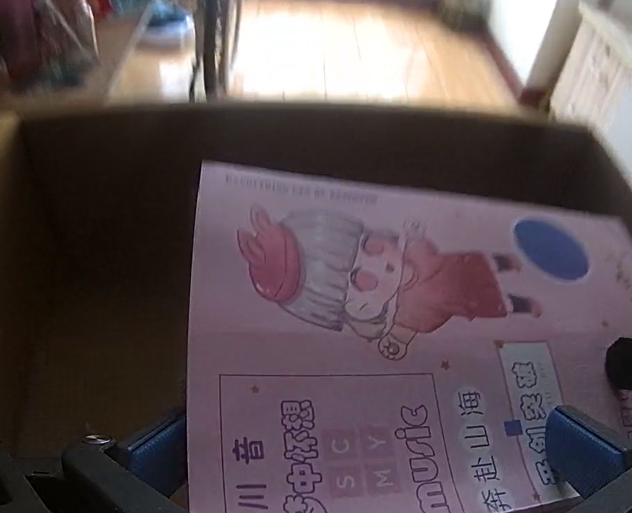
What's the z-distance of the spot at (x=84, y=285) from the camera in millimeters? A rough figure will do. Digits only.
=> 294
What's the distance to the spot at (x=205, y=123) from the camera position in millimeters? A rough figure will do. Digits only.
=> 246
How much is the distance from the spot at (x=167, y=114) to the spot at (x=532, y=74) in millimeters? A rough figure will do. Digits only.
=> 1485
please estimate depth for the spot at (x=532, y=74)
(Unit: millimeters) A rough figure will do. Digits only.
=> 1434
Depth-wise, how much farther is the spot at (x=167, y=114) than the spot at (x=76, y=483) in millimeters? A rough figure will do. Digits only.
=> 158
So how far is the spot at (x=84, y=285) from the spot at (x=119, y=143) in millimeters? A rough figure will do. Digits only.
=> 96
What's the range from the camera to the spot at (x=119, y=143) in millimeters? A rough figure will do. Digits only.
=> 248
